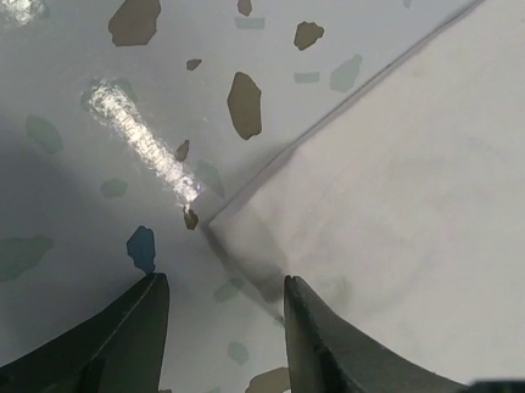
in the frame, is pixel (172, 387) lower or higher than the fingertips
Lower.
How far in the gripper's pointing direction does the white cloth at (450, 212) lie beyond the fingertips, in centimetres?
About 6.0 cm.
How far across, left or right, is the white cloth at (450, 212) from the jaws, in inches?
Right: 3.9 in.
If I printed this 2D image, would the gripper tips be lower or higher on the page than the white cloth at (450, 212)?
Lower.
